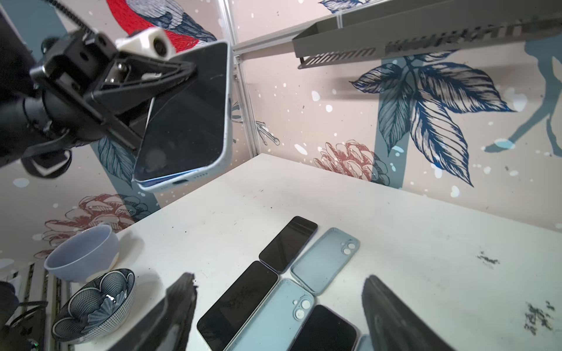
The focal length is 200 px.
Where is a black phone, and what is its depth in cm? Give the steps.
Position in the image: (282, 250)
Opposite edges: (269, 266), (306, 219)
Span in pixels = sqrt((306 - 269)**2 + (266 - 219)**2) = 60 px
Physical span ~ 14.3 cm
Distance from the camera = focal length * physical span / span in pixels = 200 * 14.3 / 60 = 47.7 cm
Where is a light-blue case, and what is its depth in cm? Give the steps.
Position in the image: (323, 261)
Opposite edges: (311, 247), (339, 270)
Span in pixels = sqrt((339 - 311)**2 + (270 - 247)**2) = 36 px
Physical span ~ 7.1 cm
Distance from the camera = focal length * physical span / span in pixels = 200 * 7.1 / 36 = 39.4 cm
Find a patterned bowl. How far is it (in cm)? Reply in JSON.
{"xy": [94, 312], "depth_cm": 36.1}
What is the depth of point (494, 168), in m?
0.426
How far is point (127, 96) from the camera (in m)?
0.171
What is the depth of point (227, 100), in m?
0.157
